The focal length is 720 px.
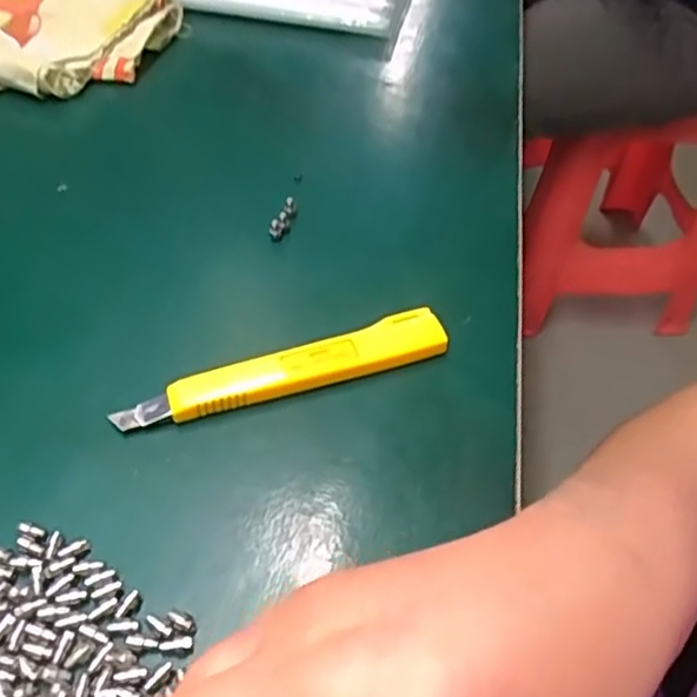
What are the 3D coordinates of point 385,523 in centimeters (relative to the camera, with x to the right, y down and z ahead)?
(1.3, 6.2, 25.3)

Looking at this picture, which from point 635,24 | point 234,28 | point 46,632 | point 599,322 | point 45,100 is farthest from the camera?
point 599,322

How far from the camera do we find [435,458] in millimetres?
271

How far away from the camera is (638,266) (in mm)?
1175

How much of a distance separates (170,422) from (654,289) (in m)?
1.105

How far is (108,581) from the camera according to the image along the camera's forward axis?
0.772 ft

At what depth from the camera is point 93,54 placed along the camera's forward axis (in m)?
0.434

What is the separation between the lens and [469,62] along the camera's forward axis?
0.449 meters

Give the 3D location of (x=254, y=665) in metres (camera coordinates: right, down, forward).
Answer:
(-0.022, 0.073, 0.166)

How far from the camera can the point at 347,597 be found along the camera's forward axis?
17.6cm

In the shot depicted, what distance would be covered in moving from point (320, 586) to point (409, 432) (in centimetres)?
9.8

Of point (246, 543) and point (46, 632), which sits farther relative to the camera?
point (246, 543)

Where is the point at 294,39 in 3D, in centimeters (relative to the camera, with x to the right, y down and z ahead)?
(-3.6, -20.7, 47.9)

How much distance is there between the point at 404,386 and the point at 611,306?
1051 mm

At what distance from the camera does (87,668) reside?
0.218 metres

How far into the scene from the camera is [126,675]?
21.7 cm

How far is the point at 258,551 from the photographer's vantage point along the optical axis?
0.812 feet

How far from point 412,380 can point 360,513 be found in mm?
63

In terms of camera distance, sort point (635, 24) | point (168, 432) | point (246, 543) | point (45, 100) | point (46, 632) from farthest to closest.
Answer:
point (635, 24) → point (45, 100) → point (168, 432) → point (246, 543) → point (46, 632)

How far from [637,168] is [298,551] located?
4.346 feet

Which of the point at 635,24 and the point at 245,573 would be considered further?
the point at 635,24

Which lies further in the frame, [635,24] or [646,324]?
[646,324]

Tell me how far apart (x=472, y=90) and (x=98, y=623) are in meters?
0.347
